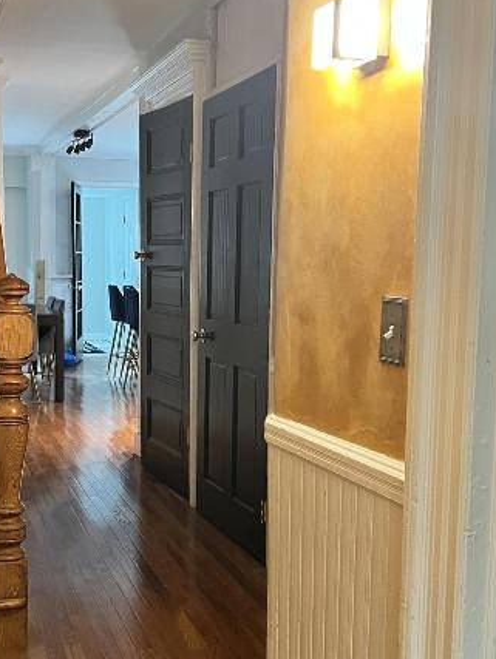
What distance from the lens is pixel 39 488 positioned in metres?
4.51

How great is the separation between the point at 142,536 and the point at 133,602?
0.74 metres

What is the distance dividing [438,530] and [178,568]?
2213 millimetres

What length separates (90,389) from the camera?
26.5 feet

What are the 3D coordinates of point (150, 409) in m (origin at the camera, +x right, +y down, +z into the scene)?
(-0.59, 0.49, 4.92)

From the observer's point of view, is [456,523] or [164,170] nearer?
[456,523]

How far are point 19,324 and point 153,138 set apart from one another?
234cm

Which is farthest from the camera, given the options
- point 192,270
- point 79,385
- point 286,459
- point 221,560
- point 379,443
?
point 79,385

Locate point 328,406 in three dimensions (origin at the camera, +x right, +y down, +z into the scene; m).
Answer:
(0.17, 0.17, 1.78)

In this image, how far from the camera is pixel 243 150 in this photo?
11.9ft

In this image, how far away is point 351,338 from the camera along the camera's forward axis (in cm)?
169

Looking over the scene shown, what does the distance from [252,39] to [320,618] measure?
2610 millimetres

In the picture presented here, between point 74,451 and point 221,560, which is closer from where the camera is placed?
point 221,560

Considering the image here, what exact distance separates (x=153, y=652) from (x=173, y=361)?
2090 mm

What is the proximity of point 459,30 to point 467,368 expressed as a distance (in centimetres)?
53

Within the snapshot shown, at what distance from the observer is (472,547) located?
135cm

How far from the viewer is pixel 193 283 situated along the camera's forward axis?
167 inches

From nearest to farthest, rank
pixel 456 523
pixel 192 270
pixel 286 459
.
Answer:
1. pixel 456 523
2. pixel 286 459
3. pixel 192 270

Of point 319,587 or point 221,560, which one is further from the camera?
point 221,560

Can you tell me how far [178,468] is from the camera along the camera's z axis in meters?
4.44

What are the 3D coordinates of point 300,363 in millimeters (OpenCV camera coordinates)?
(119, 79, 1906)

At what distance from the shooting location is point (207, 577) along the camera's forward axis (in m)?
3.32

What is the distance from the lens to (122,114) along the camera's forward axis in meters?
7.15
